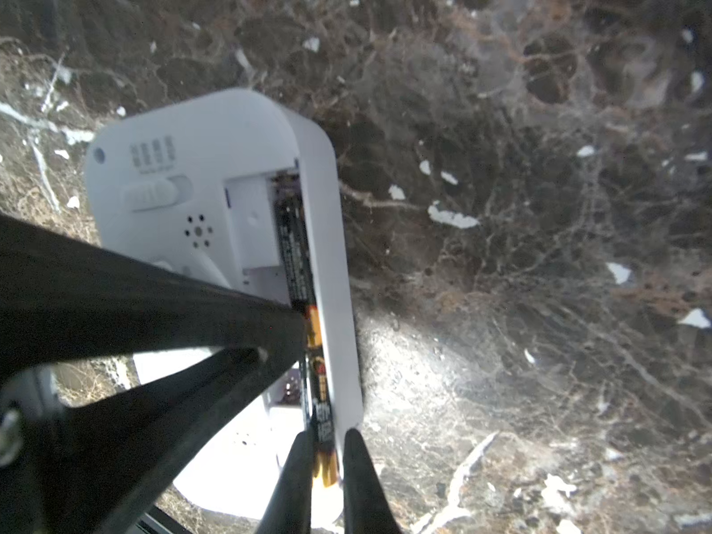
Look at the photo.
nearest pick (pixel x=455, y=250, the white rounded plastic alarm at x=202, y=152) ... The white rounded plastic alarm at x=202, y=152.
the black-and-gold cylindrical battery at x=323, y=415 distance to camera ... 3.9 inches.
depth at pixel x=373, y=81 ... 4.4 inches.
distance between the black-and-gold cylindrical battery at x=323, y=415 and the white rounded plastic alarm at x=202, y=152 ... 3.3 inches.
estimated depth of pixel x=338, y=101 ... 4.5 inches.
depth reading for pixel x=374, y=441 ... 5.8 inches.
